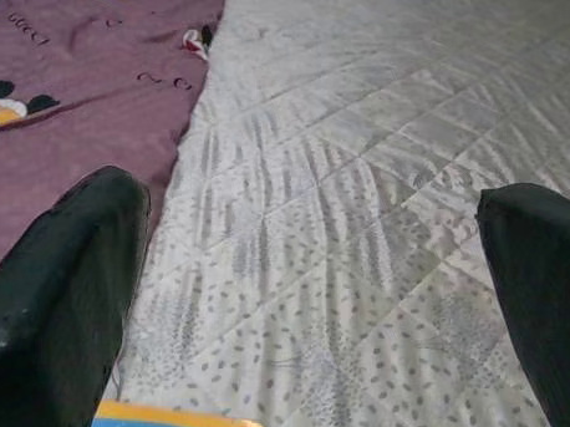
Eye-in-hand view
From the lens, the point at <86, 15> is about ninety-two centimetres away.
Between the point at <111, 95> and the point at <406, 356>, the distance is fifty-five centimetres.
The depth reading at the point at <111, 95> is seventy-five centimetres.
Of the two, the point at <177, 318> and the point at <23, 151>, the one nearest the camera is the point at <177, 318>.
